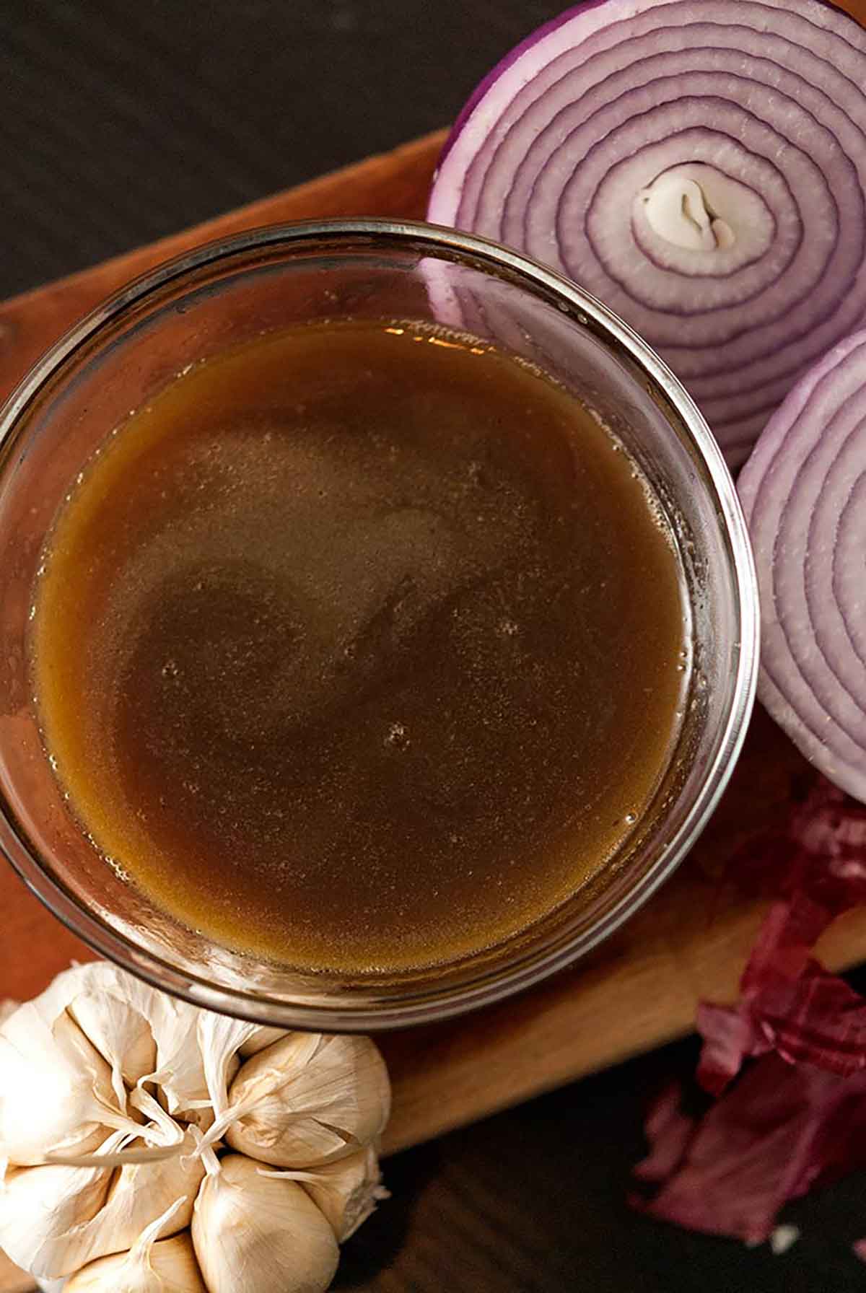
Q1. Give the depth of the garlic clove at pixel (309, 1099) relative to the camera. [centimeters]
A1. Approximately 33.1 centimeters.

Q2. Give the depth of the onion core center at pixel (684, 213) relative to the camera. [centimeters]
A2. Approximately 33.8 centimeters.

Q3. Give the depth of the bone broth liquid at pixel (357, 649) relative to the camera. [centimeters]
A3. Approximately 31.1 centimeters.

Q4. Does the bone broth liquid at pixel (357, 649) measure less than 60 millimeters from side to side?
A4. No.

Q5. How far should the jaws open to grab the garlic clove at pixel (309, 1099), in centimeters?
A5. The garlic clove at pixel (309, 1099): about 1.9 centimeters.

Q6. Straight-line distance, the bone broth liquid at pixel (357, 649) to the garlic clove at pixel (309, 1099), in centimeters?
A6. It's about 6.9 centimeters.

